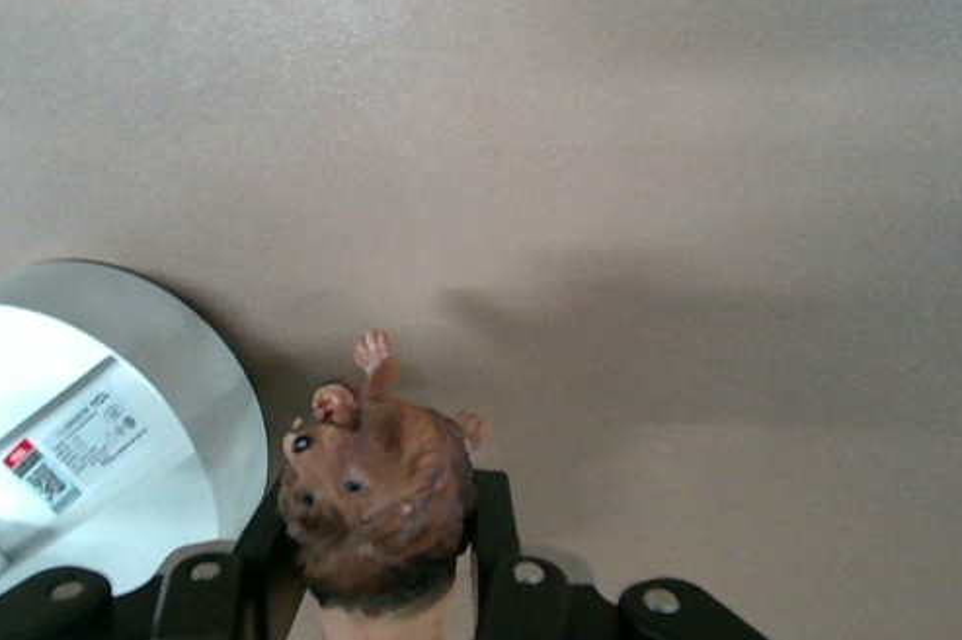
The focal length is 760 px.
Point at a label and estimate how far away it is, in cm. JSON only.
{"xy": [90, 438], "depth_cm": 22.4}
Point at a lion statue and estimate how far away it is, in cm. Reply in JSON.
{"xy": [373, 471], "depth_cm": 11.8}
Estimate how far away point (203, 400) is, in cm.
21.5
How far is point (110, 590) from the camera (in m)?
0.113
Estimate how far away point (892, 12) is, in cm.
17.3
